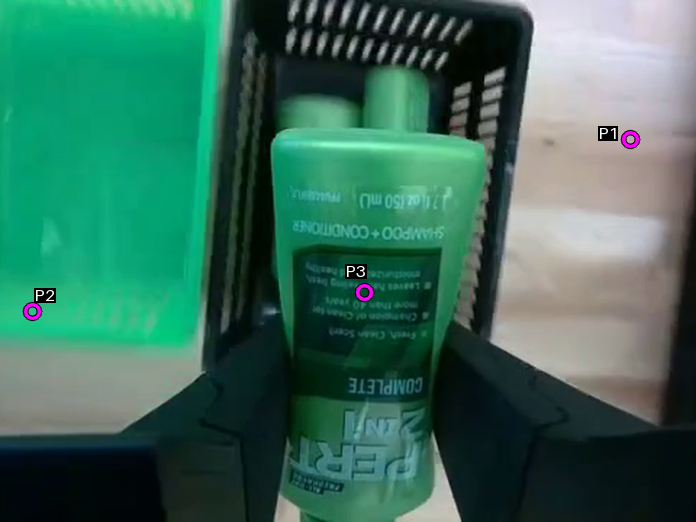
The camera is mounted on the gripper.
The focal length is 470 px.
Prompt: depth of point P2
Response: 175 millimetres

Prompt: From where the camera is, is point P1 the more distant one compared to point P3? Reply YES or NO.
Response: YES

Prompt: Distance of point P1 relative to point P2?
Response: 291 millimetres

